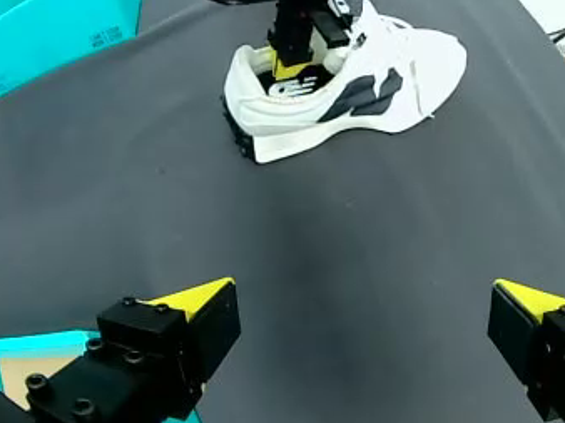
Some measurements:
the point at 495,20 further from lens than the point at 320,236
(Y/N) Y.
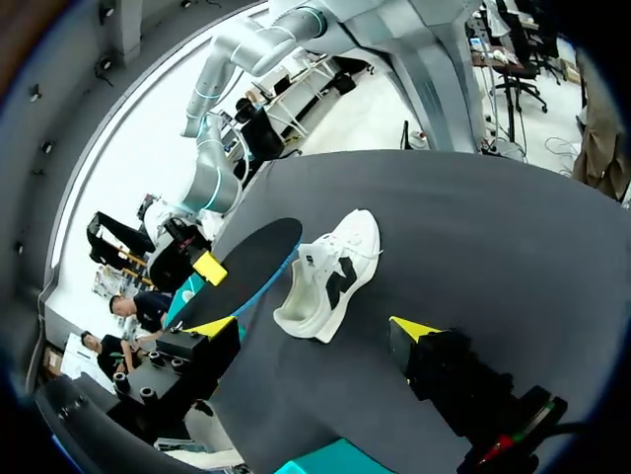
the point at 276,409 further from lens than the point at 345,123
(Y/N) N.
